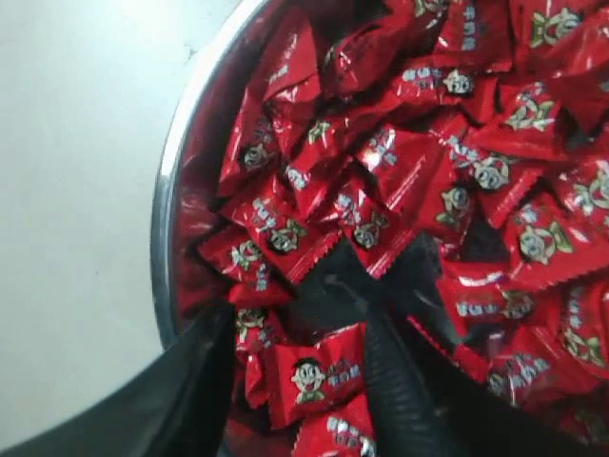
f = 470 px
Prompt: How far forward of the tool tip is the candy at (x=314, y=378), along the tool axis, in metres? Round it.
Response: 0.04

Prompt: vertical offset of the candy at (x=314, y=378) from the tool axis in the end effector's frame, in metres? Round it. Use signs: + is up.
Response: -0.05

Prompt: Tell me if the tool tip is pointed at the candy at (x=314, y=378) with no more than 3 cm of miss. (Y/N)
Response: N

